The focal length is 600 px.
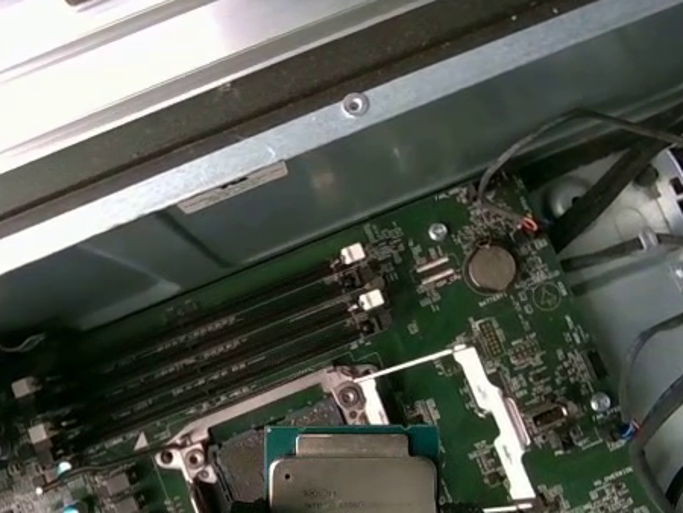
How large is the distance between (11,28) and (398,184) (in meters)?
0.214

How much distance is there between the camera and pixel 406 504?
145 mm

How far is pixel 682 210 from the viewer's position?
27.5cm

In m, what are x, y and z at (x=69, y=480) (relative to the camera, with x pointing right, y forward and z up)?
(-0.118, 0.249, -0.097)

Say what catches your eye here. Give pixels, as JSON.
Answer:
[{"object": "cpu cover", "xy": [497, 419]}]

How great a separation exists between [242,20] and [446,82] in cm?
20.6

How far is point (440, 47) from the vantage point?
12.1 cm

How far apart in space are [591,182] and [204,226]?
192 millimetres

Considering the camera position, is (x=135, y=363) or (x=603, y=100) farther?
(x=135, y=363)

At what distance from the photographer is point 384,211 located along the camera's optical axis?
0.880ft

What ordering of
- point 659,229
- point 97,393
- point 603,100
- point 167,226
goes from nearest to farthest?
point 167,226
point 603,100
point 97,393
point 659,229

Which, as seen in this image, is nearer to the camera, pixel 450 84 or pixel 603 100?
pixel 450 84

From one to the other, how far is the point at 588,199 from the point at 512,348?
0.258 feet

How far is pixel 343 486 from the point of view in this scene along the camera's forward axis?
0.146 meters

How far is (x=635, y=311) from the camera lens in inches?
10.98

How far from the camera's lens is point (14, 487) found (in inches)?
9.80

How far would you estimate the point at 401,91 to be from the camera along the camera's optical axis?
12.0 cm

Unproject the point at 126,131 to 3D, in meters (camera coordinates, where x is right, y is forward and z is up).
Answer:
(-0.042, 0.118, 0.025)
